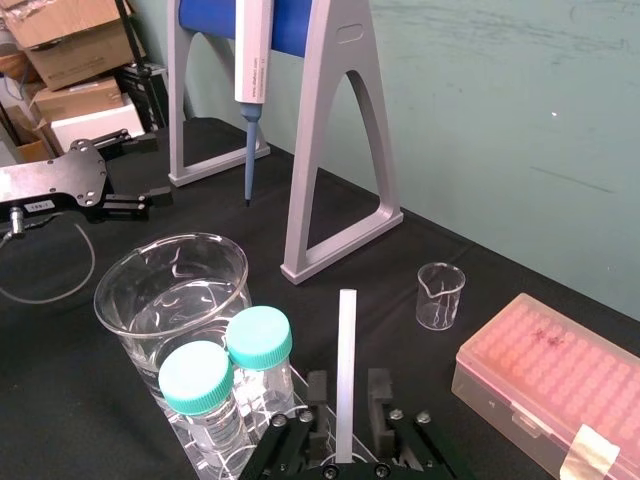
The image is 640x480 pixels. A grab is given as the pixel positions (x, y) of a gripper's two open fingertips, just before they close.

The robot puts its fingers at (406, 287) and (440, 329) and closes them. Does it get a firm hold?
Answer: Yes

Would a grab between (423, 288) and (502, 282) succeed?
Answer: No

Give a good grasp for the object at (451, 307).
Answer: [[403, 295], [471, 309]]

